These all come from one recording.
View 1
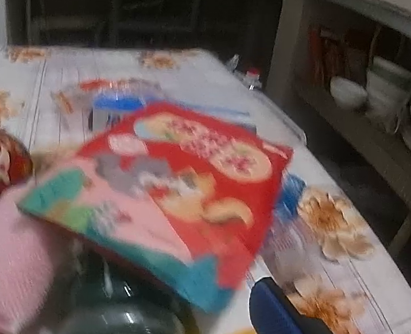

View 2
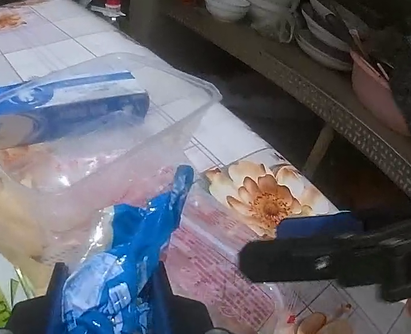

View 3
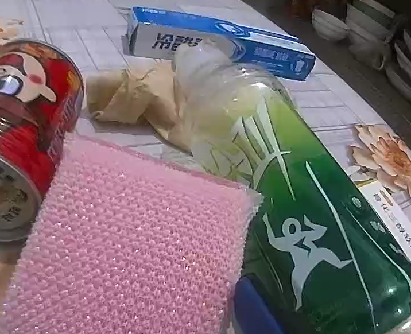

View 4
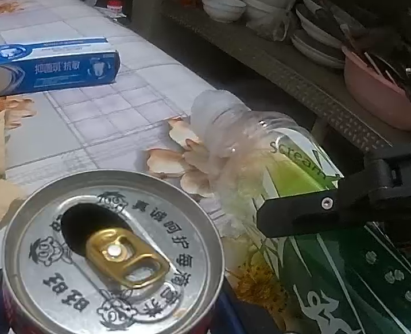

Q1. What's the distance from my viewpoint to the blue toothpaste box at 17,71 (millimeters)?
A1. 273

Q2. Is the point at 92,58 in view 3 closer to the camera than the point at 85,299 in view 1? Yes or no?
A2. no

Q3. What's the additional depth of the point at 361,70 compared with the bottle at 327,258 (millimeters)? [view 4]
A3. 518

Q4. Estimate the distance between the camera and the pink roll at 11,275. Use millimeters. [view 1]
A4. 157

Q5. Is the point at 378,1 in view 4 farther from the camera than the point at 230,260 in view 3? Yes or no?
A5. yes

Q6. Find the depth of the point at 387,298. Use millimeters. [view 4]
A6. 133

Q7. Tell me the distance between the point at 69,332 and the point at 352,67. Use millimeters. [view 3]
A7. 960

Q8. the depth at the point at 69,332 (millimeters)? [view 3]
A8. 97

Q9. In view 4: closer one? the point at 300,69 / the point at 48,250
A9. point at 48,250

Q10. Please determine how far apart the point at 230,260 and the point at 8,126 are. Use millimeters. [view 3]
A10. 94

